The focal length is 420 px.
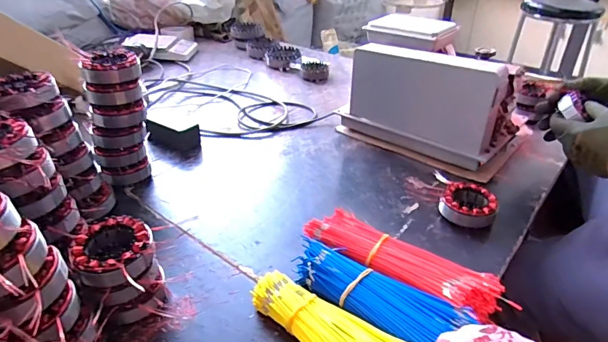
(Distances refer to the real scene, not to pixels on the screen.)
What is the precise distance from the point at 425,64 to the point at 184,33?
1069 millimetres

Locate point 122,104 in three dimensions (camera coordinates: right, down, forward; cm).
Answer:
(-29.7, -10.8, 68.4)

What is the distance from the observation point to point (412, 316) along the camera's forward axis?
0.49 m

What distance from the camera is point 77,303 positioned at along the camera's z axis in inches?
17.14

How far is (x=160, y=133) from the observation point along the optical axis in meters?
0.88

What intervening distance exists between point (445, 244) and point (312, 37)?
1.87 metres

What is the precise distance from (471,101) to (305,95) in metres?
0.50

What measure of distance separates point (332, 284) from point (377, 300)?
5.8 centimetres

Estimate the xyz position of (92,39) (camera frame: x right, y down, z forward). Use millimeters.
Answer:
(-756, -468, 1492)

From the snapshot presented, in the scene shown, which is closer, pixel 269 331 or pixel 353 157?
pixel 269 331

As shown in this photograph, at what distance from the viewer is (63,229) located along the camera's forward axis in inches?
20.89

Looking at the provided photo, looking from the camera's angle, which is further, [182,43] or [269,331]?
[182,43]

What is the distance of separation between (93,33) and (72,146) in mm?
1120

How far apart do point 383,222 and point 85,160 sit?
0.49 m

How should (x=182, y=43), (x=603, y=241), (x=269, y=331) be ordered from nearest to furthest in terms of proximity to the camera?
1. (x=269, y=331)
2. (x=603, y=241)
3. (x=182, y=43)

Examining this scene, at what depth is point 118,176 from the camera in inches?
30.07

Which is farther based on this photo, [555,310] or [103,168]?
[103,168]

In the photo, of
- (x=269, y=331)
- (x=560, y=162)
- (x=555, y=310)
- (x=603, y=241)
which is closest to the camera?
(x=269, y=331)

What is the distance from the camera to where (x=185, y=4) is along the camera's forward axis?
1555 millimetres

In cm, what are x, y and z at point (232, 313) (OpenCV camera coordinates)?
(-9.1, 18.0, 53.2)

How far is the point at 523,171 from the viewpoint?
2.687 ft

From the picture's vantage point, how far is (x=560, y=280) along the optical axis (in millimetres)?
639

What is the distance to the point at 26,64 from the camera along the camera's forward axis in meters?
0.88
